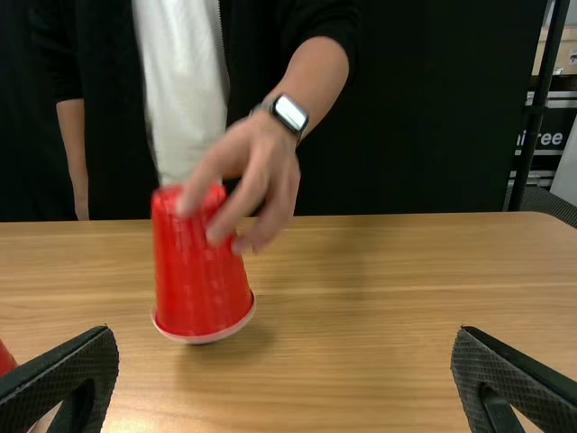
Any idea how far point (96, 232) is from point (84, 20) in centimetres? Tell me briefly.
Point (96, 232) and point (84, 20) sit about 34.8cm from each other.
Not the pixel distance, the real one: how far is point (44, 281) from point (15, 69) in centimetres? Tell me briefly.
Measured point to point, point (44, 281) and point (15, 69) are 47.0cm apart.
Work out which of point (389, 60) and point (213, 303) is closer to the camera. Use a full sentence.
Of point (389, 60) and point (213, 303), the shallower in depth is point (213, 303).
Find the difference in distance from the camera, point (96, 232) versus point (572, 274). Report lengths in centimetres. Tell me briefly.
Along the viewing axis, point (96, 232) lies beyond point (572, 274) by 16.3cm.
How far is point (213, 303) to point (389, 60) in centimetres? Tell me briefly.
Point (389, 60) lies at a distance from point (213, 303) of about 66.6cm.
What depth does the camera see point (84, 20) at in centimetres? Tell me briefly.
Point (84, 20) appears at a camera distance of 56.0cm.
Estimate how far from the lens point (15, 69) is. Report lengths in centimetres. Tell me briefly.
The scene depth at point (15, 69) is 67.2cm.
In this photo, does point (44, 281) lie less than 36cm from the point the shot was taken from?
nope
